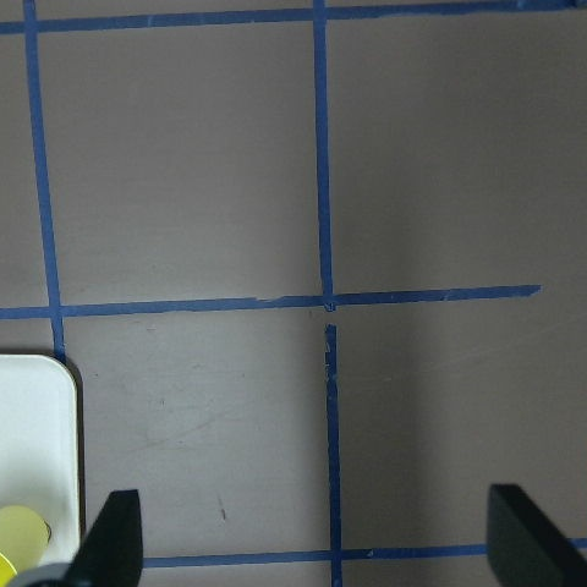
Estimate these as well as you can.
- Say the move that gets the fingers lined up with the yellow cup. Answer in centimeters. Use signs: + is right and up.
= [-22.3, -17.5]
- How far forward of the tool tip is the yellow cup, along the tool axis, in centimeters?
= 27.5
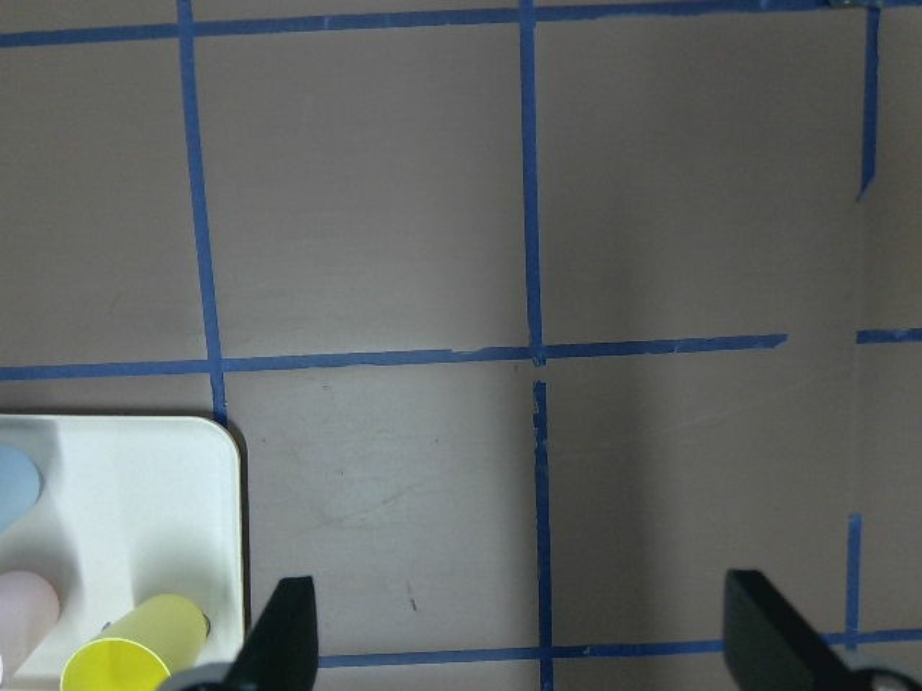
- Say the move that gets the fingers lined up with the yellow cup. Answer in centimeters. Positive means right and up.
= [-22.4, -17.2]
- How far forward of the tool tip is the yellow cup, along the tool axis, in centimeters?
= 27.0
